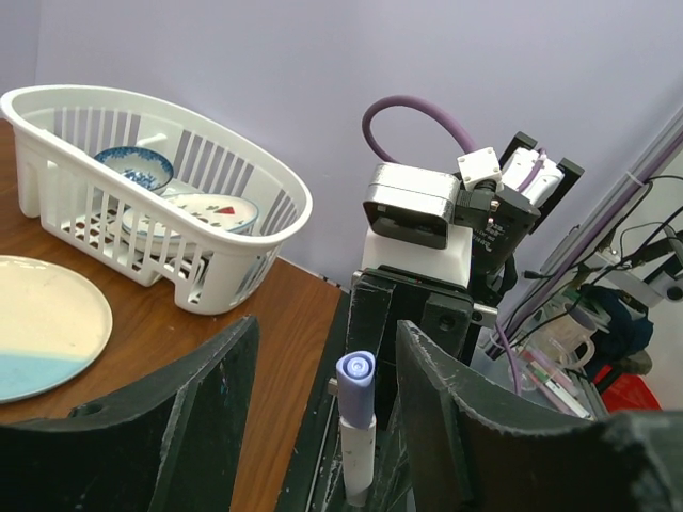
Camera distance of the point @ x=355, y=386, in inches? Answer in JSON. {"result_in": 5.0}
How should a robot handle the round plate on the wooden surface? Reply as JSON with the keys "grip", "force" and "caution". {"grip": "pinch the rim", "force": "gentle but firm", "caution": "keep it level and avoid knocking it, as it may chip or break"}
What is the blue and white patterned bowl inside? The white plastic basket.
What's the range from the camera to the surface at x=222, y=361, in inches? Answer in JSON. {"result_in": 4.0}
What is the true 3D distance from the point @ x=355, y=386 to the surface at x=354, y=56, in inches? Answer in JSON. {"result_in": 26.1}
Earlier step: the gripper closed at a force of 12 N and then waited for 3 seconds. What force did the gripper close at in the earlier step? The gripper closed at a force of 12 N.
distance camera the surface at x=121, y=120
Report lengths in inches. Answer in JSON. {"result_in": 27.6}
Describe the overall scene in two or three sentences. A dark two-fingered gripper is in the foreground, with a brown wooden surface and another piece of robotic equipment beyond it. A white plastic basket with dishes in it and a round plate are on the left. A plain pale wall fills the background, with cables and assorted items on the right.
